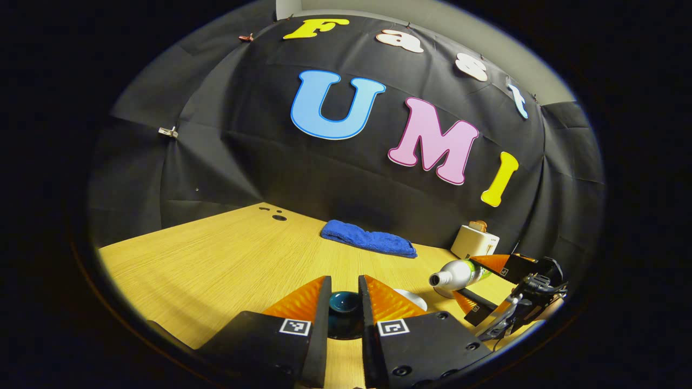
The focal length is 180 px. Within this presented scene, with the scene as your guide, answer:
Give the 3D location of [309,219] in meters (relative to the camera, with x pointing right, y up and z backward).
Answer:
(-0.176, -0.101, -0.744)

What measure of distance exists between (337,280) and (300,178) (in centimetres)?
50.0

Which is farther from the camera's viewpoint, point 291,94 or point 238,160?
point 238,160

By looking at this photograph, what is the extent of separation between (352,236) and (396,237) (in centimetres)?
21.9

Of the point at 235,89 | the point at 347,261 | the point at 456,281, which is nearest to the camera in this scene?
the point at 456,281

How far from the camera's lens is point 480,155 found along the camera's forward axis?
635 millimetres

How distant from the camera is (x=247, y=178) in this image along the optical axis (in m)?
0.673

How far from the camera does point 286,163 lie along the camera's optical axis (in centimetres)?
66.5

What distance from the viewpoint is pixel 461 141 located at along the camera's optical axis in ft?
2.045

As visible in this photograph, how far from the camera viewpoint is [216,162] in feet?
1.837

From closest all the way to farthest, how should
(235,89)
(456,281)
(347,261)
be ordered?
(456,281) → (347,261) → (235,89)

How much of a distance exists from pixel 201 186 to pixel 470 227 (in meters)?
1.264

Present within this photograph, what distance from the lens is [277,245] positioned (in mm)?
397

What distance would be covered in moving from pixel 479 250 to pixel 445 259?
163mm

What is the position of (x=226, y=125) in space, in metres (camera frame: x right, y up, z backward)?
(-0.522, 0.350, -0.539)

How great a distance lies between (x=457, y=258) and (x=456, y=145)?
1.945 ft

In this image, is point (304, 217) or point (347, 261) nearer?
point (347, 261)

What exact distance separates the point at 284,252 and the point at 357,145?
0.498 meters

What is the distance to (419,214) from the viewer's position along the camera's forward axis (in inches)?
28.74

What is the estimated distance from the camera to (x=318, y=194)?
71.3cm

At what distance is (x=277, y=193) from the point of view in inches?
28.27

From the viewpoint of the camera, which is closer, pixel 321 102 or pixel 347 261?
pixel 347 261

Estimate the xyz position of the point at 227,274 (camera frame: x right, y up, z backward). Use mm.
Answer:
(-196, -138, -202)
